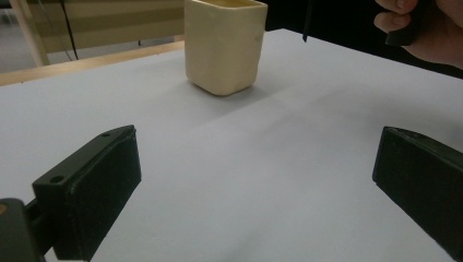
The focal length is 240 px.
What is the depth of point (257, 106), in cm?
31.1
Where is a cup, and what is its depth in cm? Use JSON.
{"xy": [224, 22], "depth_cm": 25.7}
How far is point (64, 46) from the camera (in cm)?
129.2
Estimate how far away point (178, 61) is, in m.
0.409
